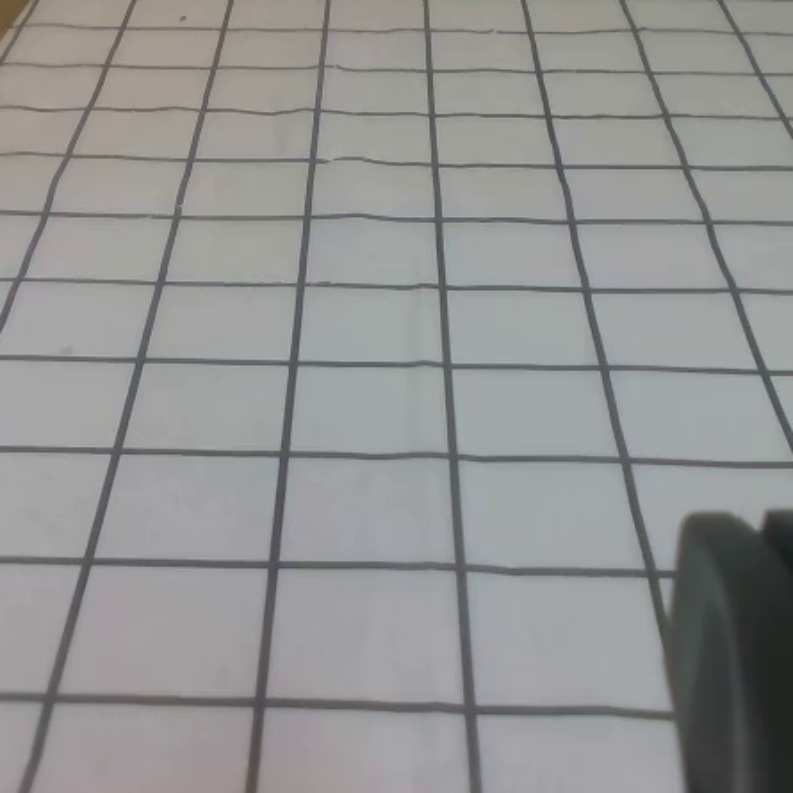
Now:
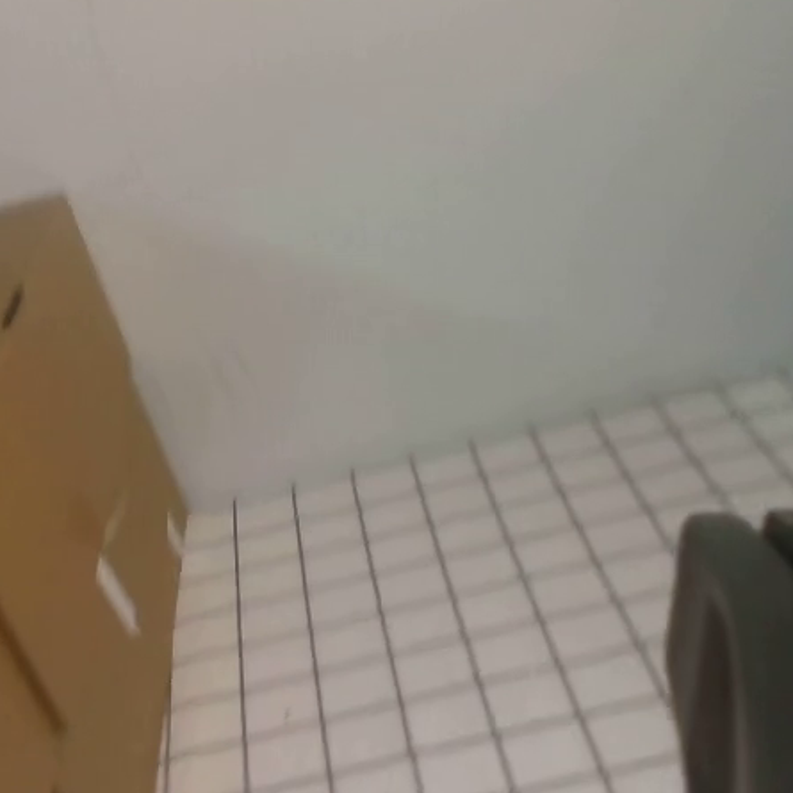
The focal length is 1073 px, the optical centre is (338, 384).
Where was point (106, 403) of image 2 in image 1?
out of view
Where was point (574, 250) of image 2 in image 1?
out of view
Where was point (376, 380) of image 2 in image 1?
out of view
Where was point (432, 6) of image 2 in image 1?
out of view
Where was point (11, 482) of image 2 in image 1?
out of view
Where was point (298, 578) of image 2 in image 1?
out of view
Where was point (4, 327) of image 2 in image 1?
out of view
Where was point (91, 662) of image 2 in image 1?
out of view
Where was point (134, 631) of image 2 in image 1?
out of view
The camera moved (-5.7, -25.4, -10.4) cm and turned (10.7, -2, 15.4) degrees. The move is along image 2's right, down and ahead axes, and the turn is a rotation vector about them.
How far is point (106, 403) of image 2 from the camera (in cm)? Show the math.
Same point in image 1: out of view, so can't triangulate
Depth by eye: about 66.2 cm
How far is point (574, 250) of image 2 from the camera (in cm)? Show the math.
Same point in image 1: out of view, so can't triangulate
Depth by eye: about 73.3 cm
